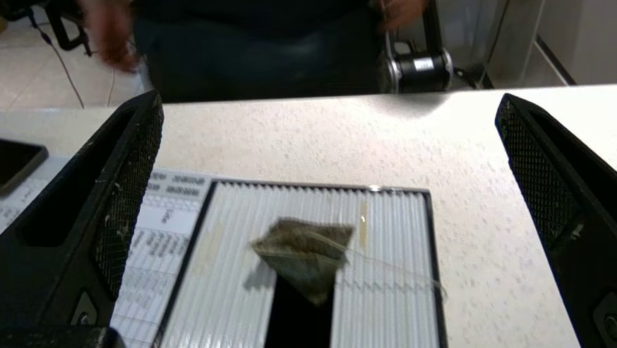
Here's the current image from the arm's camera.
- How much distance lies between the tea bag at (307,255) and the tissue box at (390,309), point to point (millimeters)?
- ~47 millimeters
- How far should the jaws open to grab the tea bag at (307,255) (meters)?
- Approximately 0.039 meters.
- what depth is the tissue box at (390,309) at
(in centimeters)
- About 21.8 centimeters.
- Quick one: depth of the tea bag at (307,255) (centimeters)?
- Its depth is about 23.1 centimeters.
